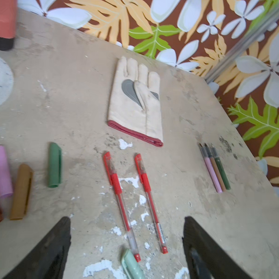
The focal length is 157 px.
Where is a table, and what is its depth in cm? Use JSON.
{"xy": [74, 101], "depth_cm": 28.8}
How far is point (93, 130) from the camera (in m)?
0.276
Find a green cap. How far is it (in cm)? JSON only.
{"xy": [54, 168], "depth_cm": 20.4}
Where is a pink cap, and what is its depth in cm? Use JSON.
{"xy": [0, 171], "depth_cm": 17.4}
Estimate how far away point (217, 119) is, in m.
0.568
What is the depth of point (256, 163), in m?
0.548
